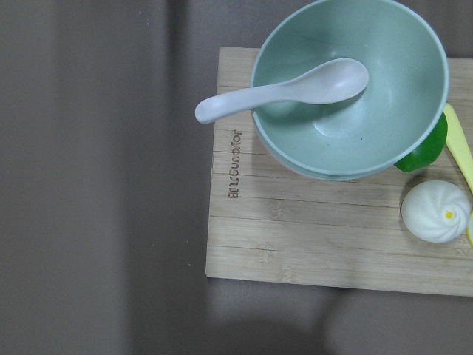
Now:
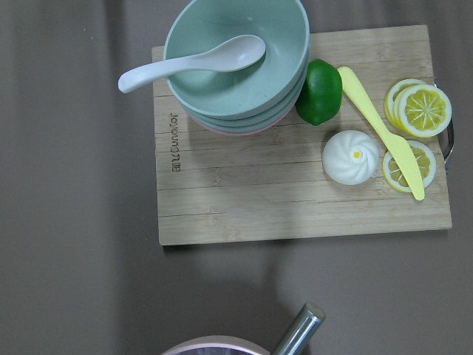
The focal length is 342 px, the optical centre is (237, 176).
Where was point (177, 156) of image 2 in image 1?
[236, 180]
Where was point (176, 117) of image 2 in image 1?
[239, 135]
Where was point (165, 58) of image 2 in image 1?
[253, 82]
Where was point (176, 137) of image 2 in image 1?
[237, 159]
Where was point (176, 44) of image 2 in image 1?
[265, 62]
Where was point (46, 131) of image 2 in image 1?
[87, 129]
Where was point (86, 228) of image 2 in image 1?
[125, 245]
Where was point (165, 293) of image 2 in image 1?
[204, 325]
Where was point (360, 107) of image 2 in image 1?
[455, 153]
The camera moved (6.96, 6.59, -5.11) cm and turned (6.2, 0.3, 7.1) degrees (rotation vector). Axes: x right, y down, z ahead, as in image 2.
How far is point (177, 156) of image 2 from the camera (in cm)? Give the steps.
Same point in image 1: (236, 180)
Lens distortion: small
With the camera's turn undone = (236, 180) rotated by (-6.2, -0.3, -7.1) degrees = (237, 217)
Shift in y = 217 − 156 = 61 px
Pixels from centre = 217 − 176 = 41 px
Depth = (focal length × move down − pixels from centre × move ahead) ÷ shift = (342 × 6.59 − 41 × (-5.11)) ÷ 61 = (2253.78 − (-209.51)) ÷ 61 = 2463.29 ÷ 61 = 40.4 cm
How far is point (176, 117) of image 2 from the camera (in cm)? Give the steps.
Same point in image 1: (239, 135)
Lens distortion: small
With the camera's turn undone = (239, 135) rotated by (-6.2, -0.3, -7.1) degrees = (234, 172)
Shift in x = 234 − 176 = 58 px
Pixels from centre = 234 − 237 = -3 px
Depth = (focal length × move right − pixels from centre × move ahead) ÷ shift = (342 × 6.96 − (-3) × (-5.11)) ÷ 58 = (2380.32 − 15.33) ÷ 58 = 2364.99 ÷ 58 = 40.8 cm
